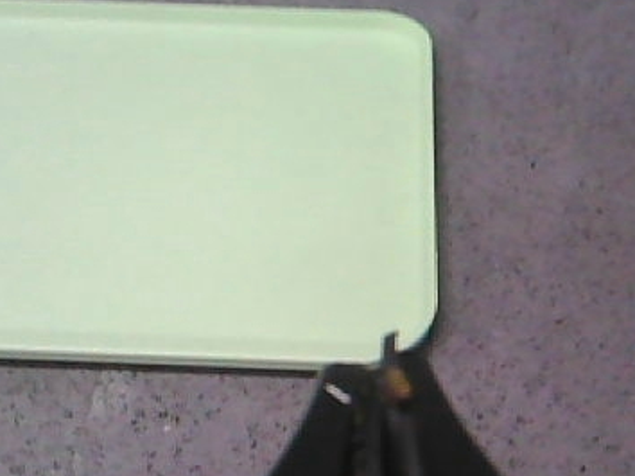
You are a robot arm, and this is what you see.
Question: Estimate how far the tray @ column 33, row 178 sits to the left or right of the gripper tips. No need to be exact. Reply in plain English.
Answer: The lateral move that lines the hand up with the tray @ column 33, row 178 is 16 cm left.

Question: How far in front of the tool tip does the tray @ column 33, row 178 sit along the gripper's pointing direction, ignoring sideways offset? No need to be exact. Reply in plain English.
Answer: The approach depth from the fingertips to the tray @ column 33, row 178 is about 30 cm.

